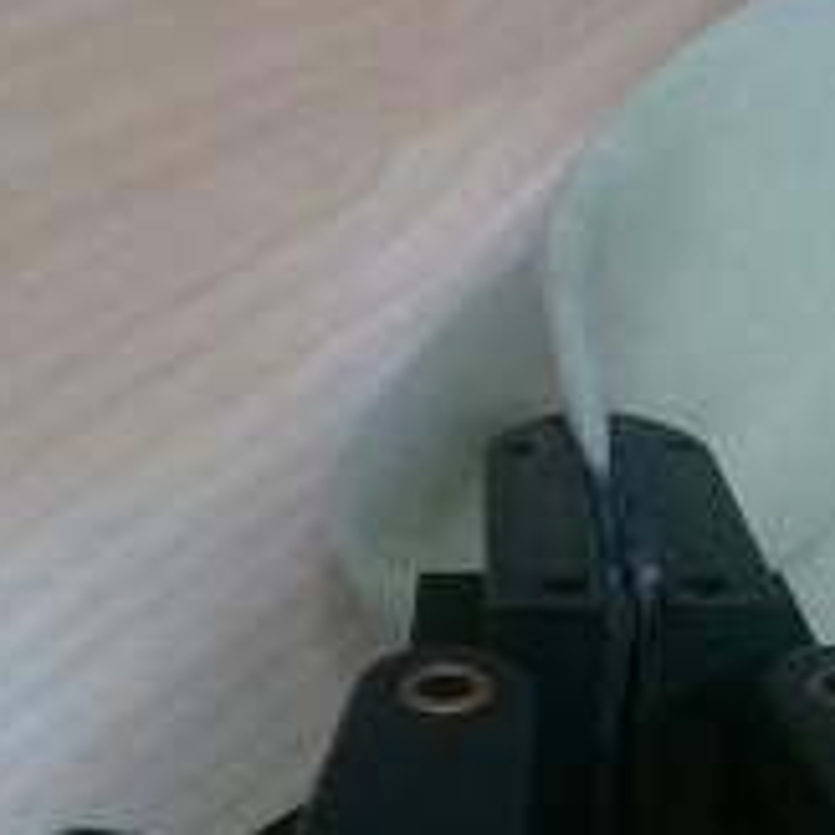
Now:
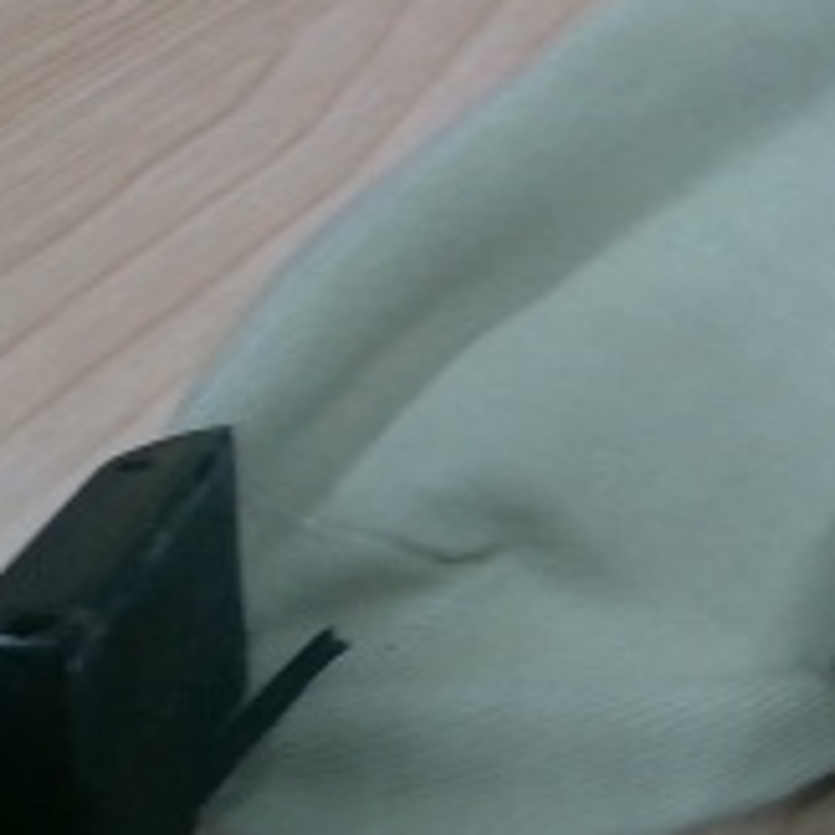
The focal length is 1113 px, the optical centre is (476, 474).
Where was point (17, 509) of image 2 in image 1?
[171, 493]
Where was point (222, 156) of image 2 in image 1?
[338, 239]
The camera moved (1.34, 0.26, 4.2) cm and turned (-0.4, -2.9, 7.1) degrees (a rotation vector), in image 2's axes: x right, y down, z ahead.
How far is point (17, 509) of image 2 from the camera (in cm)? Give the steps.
Match in image 1: (171, 493)
Lens distortion: small
Without the rotation = (171, 493) rotated by (0.4, 2.9, -7.1) degrees = (235, 519)
Parallax in x = 235 - 17 = 218 px
Pixels from centre = 235 - 476 = -241 px
Depth = (focal length * move right - pixels from centre * move ahead) / parallax = (1113 * 1.34 - (-241) * 4.2) / 218 = (1491.42 - (-1012.2)) / 218 = 2503.62 / 218 = 11.5 cm
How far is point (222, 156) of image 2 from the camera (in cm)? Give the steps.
Match in image 1: (338, 239)
Lens distortion: small
Without the rotation = (338, 239) rotated by (0.4, 2.9, -7.1) degrees = (366, 248)
Parallax in x = 366 - 222 = 144 px
Pixels from centre = 366 - 476 = -110 px
Depth = (focal length * move right - pixels from centre * move ahead) / parallax = (1113 * 1.34 - (-110) * 4.2) / 144 = (1491.42 - (-462)) / 144 = 1953.42 / 144 = 13.6 cm
